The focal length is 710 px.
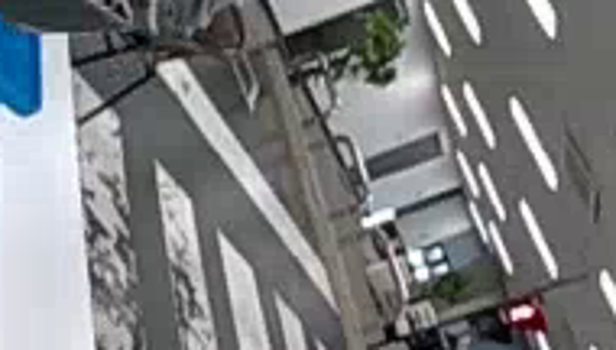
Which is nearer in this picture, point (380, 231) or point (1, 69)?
point (1, 69)

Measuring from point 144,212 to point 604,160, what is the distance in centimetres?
383.0

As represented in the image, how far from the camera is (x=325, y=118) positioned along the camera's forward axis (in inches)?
334.70

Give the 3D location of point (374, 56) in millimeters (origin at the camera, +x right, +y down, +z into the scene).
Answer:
(808, -1394, 8427)

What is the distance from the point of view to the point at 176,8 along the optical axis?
237.1 centimetres

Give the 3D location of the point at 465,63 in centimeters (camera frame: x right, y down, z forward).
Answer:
(178.8, -126.2, 791.4)

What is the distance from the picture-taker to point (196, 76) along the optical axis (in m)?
5.330

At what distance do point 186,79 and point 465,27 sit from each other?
13.298 feet

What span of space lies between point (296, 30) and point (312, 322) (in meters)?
4.215

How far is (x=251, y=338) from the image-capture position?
3928 mm

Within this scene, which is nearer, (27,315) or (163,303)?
(27,315)

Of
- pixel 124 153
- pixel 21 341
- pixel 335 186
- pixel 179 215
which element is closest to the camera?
pixel 21 341

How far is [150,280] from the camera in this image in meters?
2.935

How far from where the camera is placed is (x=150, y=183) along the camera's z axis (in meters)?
3.410

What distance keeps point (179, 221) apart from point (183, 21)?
1.362m

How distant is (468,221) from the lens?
27.499 ft

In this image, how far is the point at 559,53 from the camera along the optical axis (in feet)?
18.522

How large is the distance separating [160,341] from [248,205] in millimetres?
2464

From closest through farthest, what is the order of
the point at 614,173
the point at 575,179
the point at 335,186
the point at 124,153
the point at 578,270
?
the point at 124,153 < the point at 614,173 < the point at 575,179 < the point at 578,270 < the point at 335,186

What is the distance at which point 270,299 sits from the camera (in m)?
4.698

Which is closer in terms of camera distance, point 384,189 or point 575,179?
point 575,179

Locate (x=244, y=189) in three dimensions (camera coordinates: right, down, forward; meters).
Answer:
(-0.443, 0.113, 5.220)

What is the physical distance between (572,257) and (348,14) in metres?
3.877
